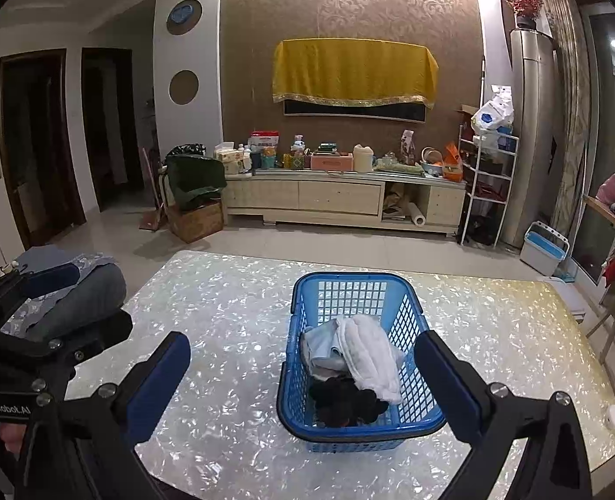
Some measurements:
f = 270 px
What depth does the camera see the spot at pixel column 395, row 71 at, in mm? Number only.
1501
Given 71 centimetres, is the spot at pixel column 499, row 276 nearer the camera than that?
No.
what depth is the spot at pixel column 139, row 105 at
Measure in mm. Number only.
2648
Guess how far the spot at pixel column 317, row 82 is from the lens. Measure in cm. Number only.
163.1
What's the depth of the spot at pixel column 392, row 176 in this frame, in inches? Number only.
63.2
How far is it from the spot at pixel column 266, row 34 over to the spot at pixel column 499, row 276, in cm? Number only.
235.8
